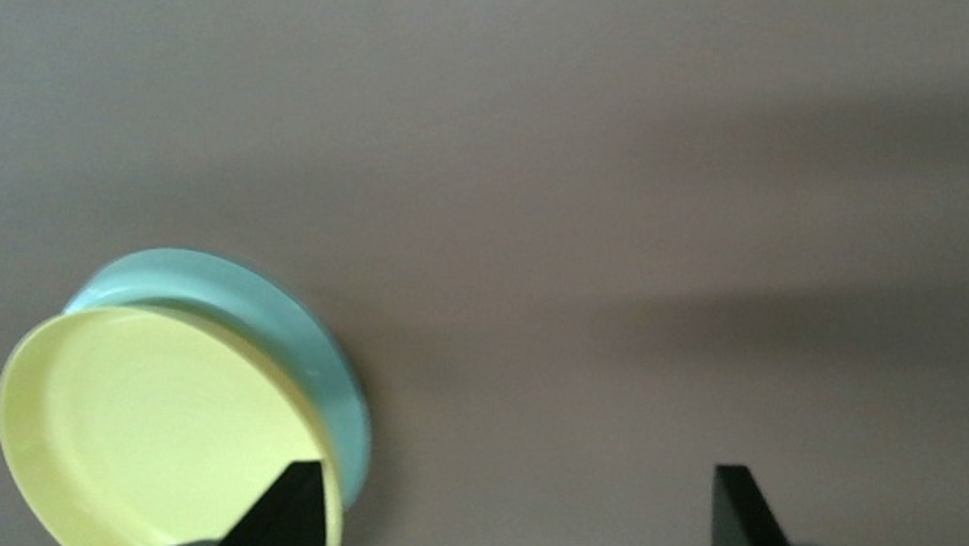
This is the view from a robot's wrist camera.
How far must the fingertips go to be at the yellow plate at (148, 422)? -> 289 millimetres
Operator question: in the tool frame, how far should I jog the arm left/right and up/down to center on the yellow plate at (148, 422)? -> 210 millimetres to the left / 61 millimetres down
